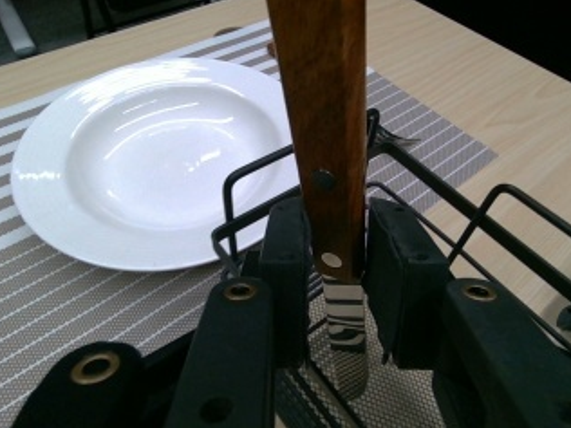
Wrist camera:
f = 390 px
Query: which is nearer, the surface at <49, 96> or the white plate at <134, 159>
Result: The white plate at <134, 159>.
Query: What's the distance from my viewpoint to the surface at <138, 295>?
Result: 9.8 inches.
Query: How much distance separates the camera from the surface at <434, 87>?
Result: 15.3 inches.
